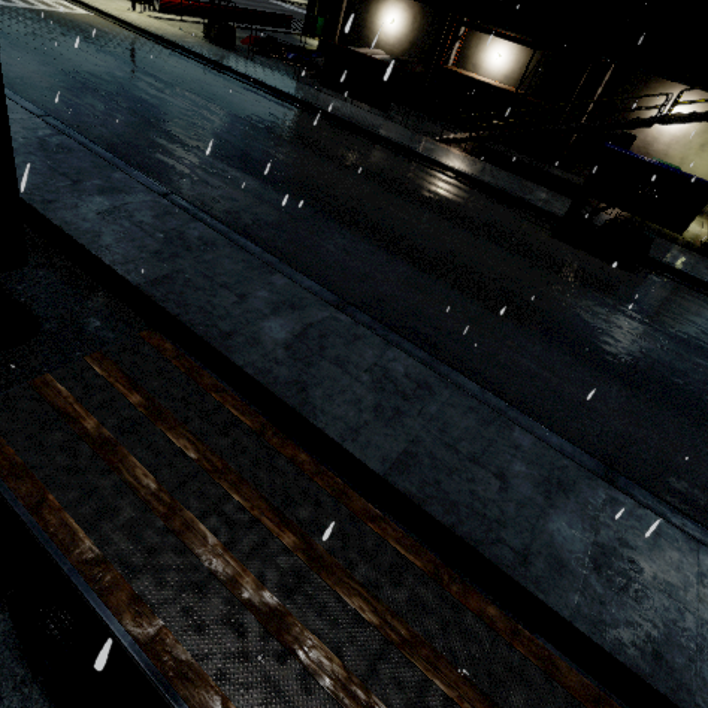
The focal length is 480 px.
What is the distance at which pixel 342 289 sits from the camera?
989cm

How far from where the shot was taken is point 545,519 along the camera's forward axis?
6536 millimetres

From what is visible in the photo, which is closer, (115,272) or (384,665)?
(384,665)

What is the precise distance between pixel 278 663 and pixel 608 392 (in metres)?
8.54

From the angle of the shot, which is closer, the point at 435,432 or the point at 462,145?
the point at 435,432

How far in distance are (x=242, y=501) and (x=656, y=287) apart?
15033 mm

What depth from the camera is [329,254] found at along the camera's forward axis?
10851mm

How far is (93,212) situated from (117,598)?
8.02m

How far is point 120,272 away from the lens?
7.76m

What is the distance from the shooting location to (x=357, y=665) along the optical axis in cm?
348

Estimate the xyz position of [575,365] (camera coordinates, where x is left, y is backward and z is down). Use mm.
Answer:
(-4475, -10205, 177)

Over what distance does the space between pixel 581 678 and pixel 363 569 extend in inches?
70.0

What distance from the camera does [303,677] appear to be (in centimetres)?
332

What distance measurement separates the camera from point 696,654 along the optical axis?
5744mm

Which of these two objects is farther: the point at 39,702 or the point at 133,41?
the point at 133,41

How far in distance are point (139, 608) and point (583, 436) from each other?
293 inches

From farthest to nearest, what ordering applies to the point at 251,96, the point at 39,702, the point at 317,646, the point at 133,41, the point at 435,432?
the point at 133,41, the point at 251,96, the point at 435,432, the point at 39,702, the point at 317,646

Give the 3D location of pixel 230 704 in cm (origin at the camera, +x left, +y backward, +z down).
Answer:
(79, -307, 217)

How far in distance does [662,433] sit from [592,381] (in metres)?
1.42

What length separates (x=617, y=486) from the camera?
738 cm

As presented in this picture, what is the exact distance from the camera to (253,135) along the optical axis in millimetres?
15806

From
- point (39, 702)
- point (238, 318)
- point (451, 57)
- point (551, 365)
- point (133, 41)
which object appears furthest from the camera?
point (451, 57)

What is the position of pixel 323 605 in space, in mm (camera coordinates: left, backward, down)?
(250, -3701, 1873)
